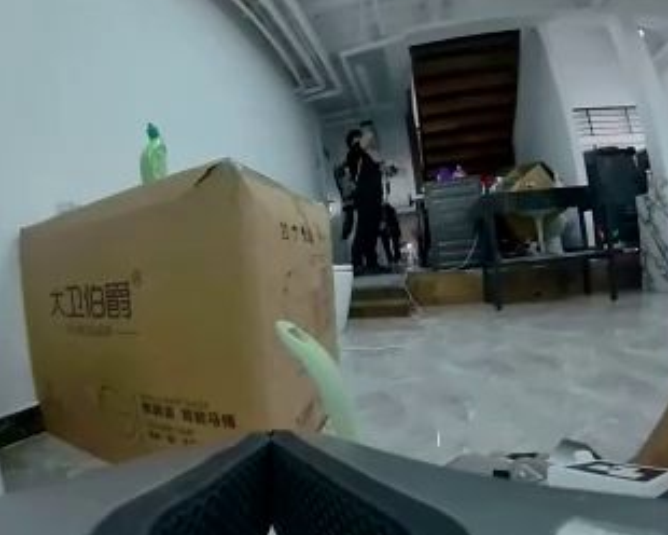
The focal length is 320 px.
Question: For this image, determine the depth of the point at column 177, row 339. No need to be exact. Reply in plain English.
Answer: The distance between the lens and the point at column 177, row 339 is 53 cm.

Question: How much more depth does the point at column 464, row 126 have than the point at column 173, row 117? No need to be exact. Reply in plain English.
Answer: The extra depth of the point at column 464, row 126 over the point at column 173, row 117 is 254 cm.

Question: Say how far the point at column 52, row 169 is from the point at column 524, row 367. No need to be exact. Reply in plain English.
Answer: A straight line from the point at column 52, row 169 to the point at column 524, row 367 would be 182 cm long.

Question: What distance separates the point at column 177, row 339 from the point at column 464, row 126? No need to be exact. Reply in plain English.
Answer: The 3D distance between the point at column 177, row 339 and the point at column 464, row 126 comes to 440 cm.

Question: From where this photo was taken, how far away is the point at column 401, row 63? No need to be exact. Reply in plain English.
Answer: The estimated depth of the point at column 401, row 63 from the camera is 334 cm.

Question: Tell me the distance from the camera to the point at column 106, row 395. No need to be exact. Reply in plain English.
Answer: The point at column 106, row 395 has a depth from the camera of 59 cm.

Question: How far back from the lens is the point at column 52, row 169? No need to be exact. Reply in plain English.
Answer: The z-distance from the camera to the point at column 52, row 169 is 81 cm.

